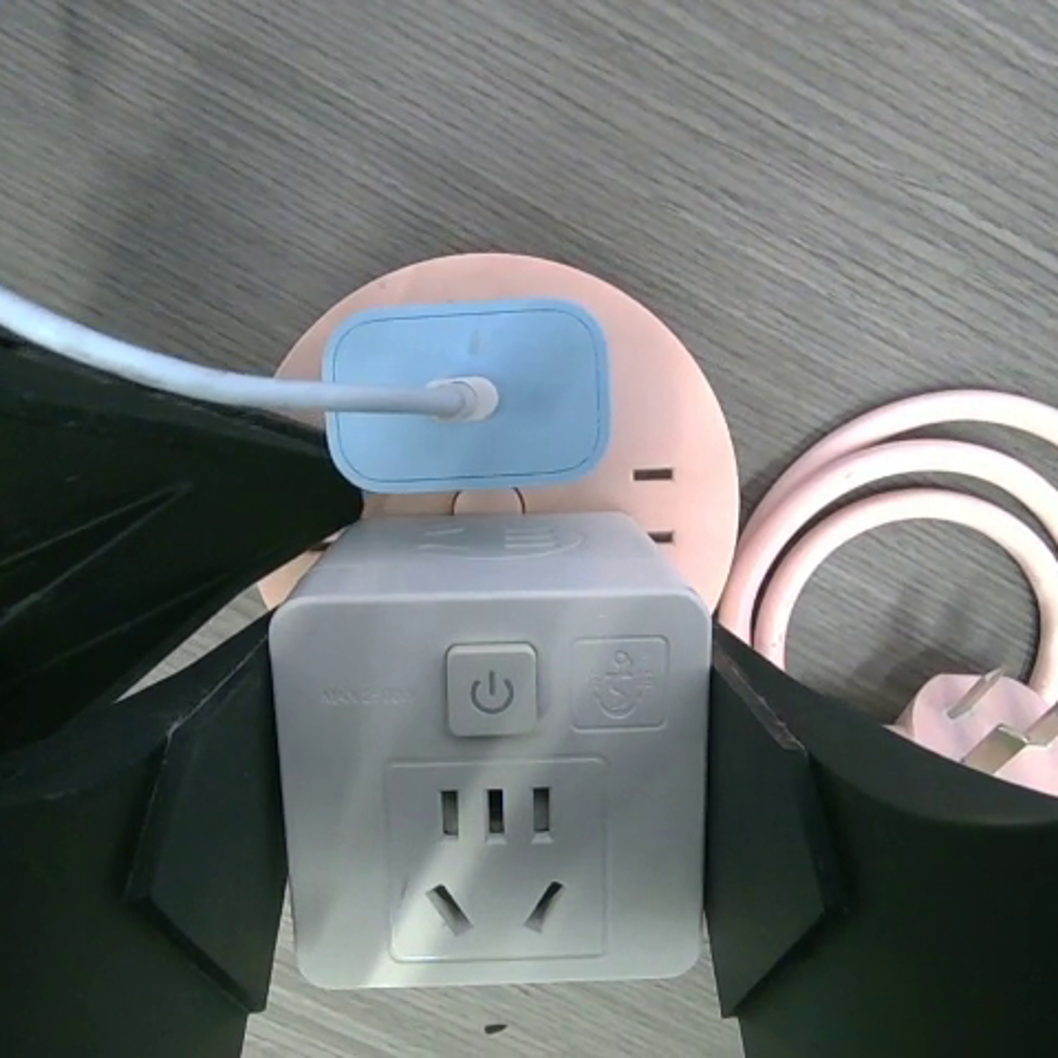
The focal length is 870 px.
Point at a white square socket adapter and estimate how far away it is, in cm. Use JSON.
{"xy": [492, 682], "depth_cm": 11.1}
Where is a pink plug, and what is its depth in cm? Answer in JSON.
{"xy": [986, 721], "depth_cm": 19.4}
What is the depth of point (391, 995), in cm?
22.7
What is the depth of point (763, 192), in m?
0.19
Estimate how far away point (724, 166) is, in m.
0.19
